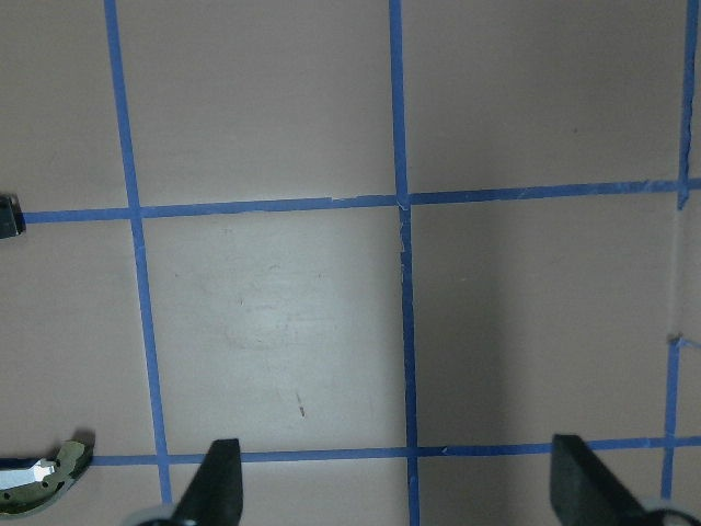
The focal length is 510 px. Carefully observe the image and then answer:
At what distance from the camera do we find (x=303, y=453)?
490mm

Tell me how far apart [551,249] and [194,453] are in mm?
386

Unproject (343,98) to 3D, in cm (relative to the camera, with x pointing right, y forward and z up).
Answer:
(-0.9, 43.5, 14.3)

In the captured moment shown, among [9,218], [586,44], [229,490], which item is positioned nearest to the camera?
[229,490]

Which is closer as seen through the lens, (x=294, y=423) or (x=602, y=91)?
(x=602, y=91)

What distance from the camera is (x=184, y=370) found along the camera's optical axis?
0.479 meters

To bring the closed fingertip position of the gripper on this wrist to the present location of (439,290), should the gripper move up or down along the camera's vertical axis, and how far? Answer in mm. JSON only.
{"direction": "up", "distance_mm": 34}

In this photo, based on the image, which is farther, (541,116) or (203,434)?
(203,434)

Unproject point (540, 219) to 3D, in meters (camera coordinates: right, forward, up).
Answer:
(0.165, 0.448, 0.040)

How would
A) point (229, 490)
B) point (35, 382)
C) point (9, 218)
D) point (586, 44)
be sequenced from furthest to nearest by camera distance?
point (35, 382) → point (9, 218) → point (586, 44) → point (229, 490)

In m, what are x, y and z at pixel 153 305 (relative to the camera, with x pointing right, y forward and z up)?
(-0.184, 0.470, -0.037)

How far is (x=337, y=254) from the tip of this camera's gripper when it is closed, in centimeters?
30.6

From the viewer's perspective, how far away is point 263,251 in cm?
45.9

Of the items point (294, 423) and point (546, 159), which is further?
point (294, 423)

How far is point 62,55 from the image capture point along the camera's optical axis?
436 mm

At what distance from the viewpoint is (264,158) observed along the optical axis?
1.462ft

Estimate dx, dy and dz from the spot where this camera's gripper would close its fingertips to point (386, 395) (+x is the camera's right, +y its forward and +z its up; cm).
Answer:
(1.8, 31.8, -6.5)

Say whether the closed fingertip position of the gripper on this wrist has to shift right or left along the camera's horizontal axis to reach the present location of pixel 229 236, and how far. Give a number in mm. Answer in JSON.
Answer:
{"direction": "left", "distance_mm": 124}

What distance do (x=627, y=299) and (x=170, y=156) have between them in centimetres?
42.7

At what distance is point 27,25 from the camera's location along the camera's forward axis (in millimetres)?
433

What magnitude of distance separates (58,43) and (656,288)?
56.6 centimetres

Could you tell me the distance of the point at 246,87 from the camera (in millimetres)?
436

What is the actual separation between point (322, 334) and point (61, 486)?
277 mm

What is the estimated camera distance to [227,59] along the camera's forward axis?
0.433m

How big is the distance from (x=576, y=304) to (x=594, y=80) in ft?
0.634

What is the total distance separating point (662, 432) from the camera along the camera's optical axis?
1.562 feet

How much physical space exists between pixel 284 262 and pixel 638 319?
324 millimetres
